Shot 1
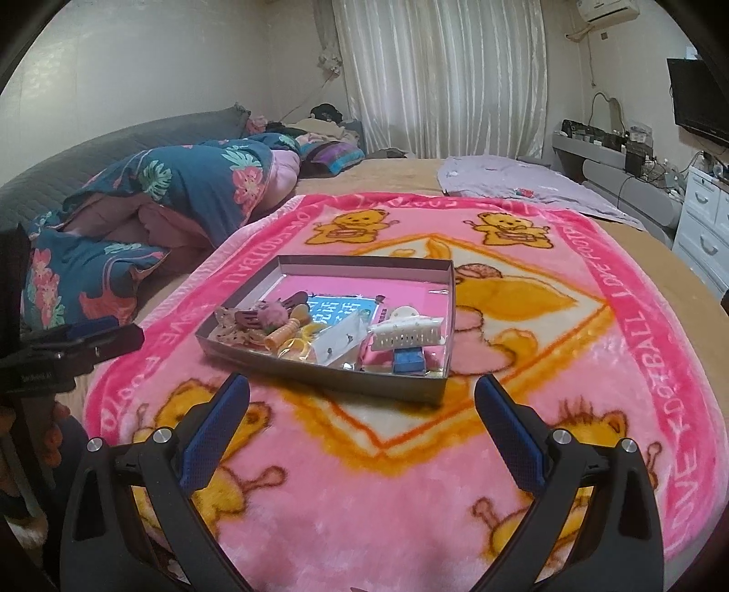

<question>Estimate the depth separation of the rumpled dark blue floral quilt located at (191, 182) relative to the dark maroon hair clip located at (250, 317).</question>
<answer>16.4 cm</answer>
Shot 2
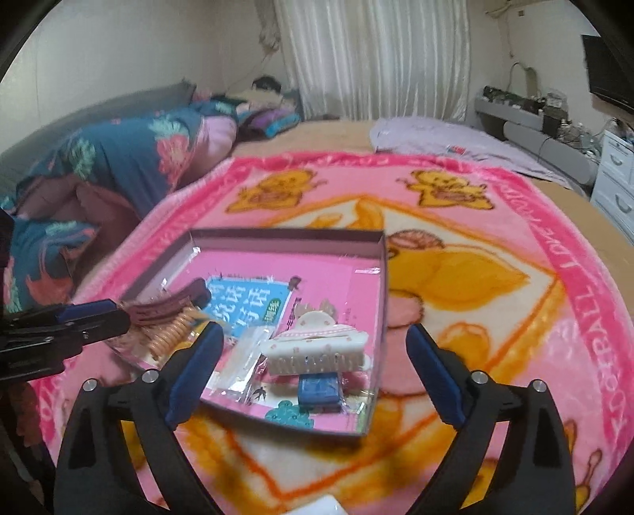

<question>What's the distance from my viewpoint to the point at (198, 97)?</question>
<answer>152.9 cm</answer>
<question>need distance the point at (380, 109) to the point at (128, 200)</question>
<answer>250.6 cm</answer>
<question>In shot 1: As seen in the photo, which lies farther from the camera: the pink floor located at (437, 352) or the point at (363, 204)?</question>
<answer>The point at (363, 204)</answer>
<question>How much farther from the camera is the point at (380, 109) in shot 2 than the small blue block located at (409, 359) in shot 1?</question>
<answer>187.2 cm</answer>
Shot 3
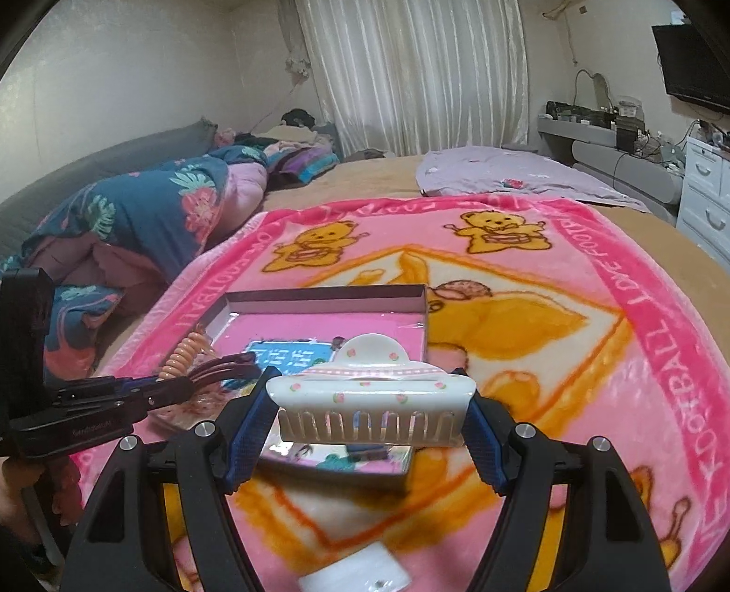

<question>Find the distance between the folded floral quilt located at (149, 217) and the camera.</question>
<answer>45.4 cm</answer>
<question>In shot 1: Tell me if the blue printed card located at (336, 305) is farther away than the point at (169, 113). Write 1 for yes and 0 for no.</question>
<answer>0</answer>
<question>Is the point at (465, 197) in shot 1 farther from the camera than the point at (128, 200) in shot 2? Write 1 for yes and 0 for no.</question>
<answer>1</answer>
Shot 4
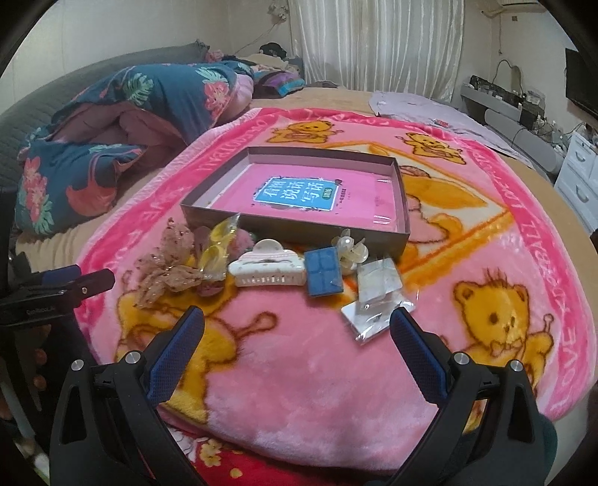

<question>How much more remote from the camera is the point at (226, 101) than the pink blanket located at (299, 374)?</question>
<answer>42.1 cm</answer>
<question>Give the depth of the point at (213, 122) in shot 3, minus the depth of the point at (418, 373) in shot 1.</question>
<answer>157.4 cm</answer>
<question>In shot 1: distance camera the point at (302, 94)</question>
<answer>224.5 cm</answer>
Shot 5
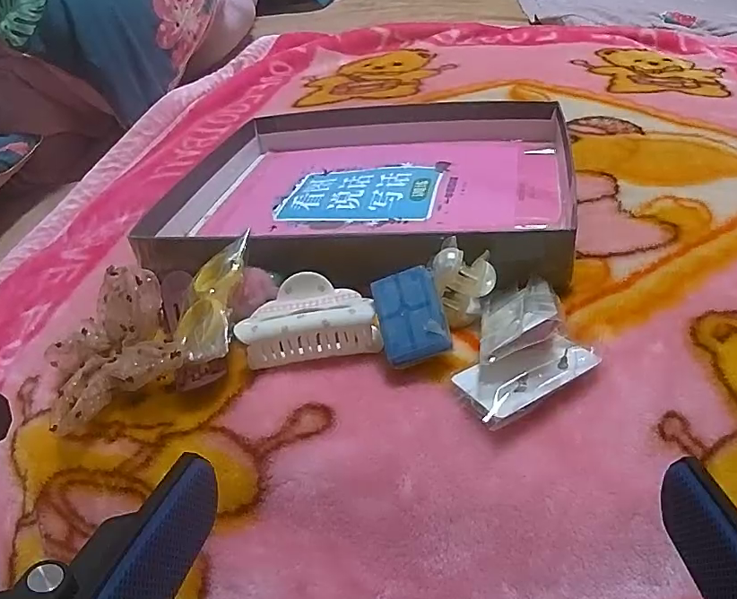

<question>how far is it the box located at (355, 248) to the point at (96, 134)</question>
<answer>56.3 cm</answer>
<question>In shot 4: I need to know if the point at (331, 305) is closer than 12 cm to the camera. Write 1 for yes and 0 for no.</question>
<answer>0</answer>
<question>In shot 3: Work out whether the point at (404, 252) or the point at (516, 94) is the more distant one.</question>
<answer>The point at (516, 94)</answer>
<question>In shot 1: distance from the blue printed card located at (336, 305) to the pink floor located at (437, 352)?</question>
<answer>15.6 cm</answer>
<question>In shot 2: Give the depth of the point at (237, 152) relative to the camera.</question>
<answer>101.0 cm</answer>
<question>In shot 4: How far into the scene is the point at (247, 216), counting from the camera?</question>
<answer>26.2 cm</answer>
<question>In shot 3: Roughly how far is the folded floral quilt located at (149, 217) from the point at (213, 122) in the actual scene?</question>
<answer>206.9 cm</answer>
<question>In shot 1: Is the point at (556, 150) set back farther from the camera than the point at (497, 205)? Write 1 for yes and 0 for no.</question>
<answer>1</answer>
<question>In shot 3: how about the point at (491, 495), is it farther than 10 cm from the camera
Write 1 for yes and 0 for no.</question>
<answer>1</answer>
